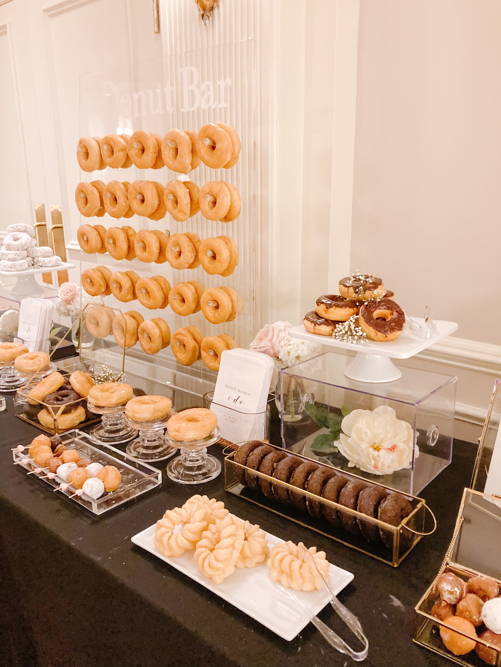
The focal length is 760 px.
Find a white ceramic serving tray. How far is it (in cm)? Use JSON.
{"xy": [257, 590], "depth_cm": 108.3}
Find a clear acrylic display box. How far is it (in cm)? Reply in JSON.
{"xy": [372, 429], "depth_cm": 129.9}
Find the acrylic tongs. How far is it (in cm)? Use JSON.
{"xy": [343, 617], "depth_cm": 102.5}
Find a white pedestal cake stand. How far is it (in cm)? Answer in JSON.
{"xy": [379, 352], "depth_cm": 131.8}
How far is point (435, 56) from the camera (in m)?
1.568
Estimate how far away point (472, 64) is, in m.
1.520
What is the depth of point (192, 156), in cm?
164.8
